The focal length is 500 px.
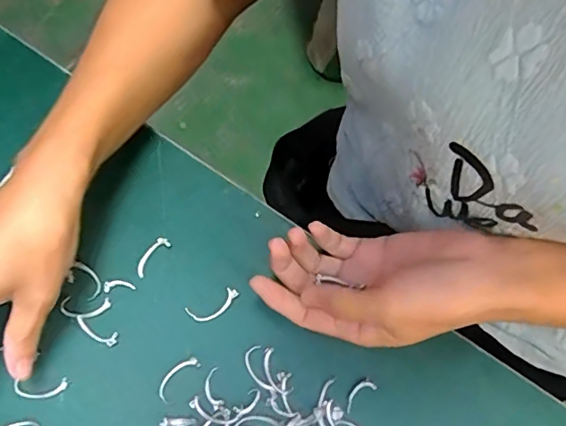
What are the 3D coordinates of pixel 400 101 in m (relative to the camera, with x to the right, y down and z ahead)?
(0.062, -0.058, 0.266)

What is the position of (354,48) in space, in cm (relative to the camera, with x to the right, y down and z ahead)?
(4.0, -9.1, 28.3)

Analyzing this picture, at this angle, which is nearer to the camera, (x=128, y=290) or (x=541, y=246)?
(x=541, y=246)

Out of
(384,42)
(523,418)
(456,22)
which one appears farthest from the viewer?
(523,418)

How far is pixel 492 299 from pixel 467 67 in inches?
4.56

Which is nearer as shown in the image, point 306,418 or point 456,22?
point 456,22

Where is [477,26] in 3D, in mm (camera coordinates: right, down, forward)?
(83, -79, 214)

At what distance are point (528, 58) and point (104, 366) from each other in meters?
0.288

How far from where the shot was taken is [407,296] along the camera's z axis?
25.5 cm

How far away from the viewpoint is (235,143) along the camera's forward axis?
1161mm

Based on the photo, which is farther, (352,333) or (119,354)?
(119,354)

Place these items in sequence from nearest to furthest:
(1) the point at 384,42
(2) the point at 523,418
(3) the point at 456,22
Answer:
(3) the point at 456,22 < (1) the point at 384,42 < (2) the point at 523,418

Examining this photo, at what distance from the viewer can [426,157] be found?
0.273 metres

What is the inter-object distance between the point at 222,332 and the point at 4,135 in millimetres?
217

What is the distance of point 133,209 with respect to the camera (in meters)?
0.347

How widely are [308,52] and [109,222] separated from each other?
1.007m

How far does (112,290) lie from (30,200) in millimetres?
86

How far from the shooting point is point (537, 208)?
0.792ft

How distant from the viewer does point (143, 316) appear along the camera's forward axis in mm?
323

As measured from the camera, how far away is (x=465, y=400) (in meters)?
0.298

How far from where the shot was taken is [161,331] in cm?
32.0

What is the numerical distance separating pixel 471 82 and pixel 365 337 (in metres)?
0.144

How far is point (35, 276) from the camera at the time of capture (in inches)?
10.51
